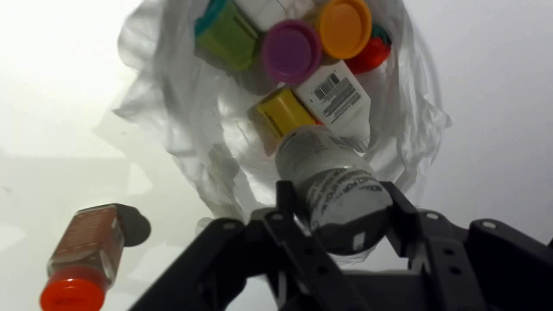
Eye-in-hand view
Tell me the distance from the camera to the purple-lidded tub at (292, 52). Measure in metres. Leave out the unit.
0.268
The purple-lidded tub at (292, 52) width? Measure in metres. Leave out the unit.
0.051
I want to know how far the green tub at (229, 39) is from the camera. Measure in metres. Leave out the unit.
0.262
Distance from the purple-lidded tub at (292, 52) to the yellow tub at (285, 112)? Measure in metres. Leave out the unit.
0.058
Measure the straight-line distance from the white barcoded container at (337, 97) to the bottle at (317, 157). Measure in metres. Leave out the unit.
0.166
How far back from the lens is the orange-lidded tub at (344, 27)? Measure in metres. Leave out the unit.
0.271
